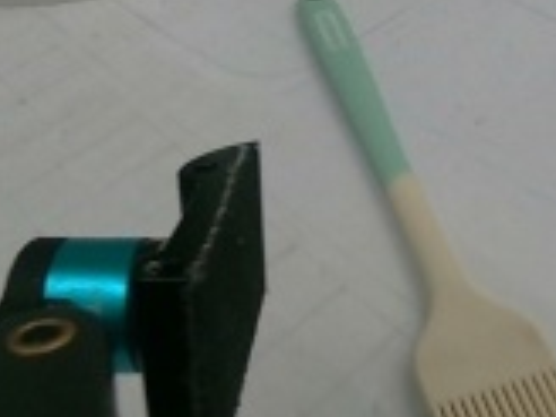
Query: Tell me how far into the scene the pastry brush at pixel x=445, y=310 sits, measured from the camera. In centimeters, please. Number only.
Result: 17.5
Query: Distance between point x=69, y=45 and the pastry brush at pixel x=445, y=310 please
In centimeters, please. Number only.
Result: 17.7
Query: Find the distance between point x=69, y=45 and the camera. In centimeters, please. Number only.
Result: 27.8
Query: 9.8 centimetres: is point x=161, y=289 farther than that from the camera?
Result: No
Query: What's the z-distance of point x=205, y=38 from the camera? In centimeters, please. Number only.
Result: 27.0
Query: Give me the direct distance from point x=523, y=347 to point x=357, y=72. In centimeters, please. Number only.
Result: 11.4
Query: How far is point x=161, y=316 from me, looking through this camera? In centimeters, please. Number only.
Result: 7.6
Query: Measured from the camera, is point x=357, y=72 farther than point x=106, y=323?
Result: Yes
